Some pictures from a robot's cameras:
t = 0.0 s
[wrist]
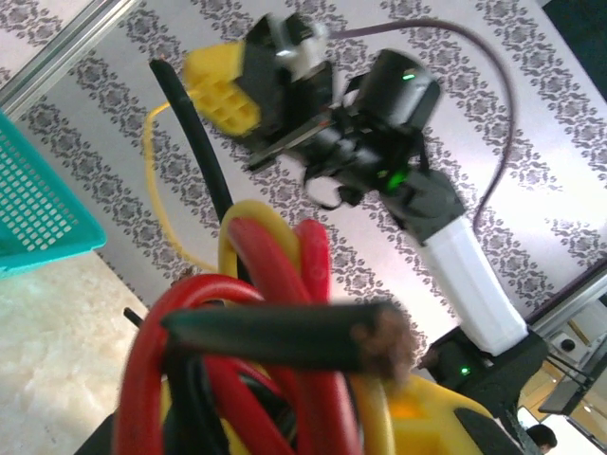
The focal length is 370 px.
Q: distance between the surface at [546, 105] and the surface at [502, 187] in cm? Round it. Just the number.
18
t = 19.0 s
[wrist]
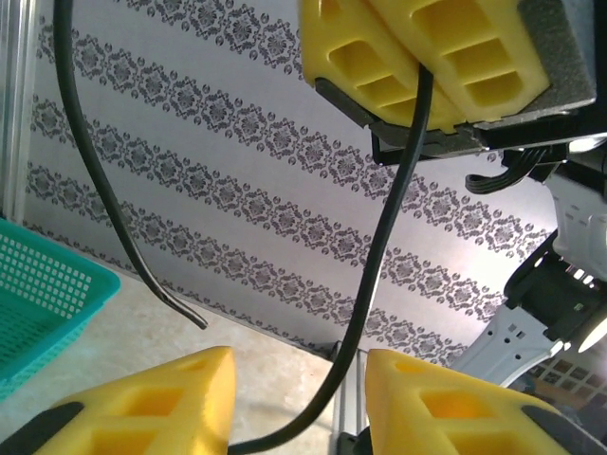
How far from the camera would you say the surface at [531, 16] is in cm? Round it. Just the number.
6
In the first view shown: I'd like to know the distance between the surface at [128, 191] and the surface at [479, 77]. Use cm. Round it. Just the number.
73
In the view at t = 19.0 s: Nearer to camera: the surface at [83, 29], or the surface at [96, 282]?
surface at [96, 282]
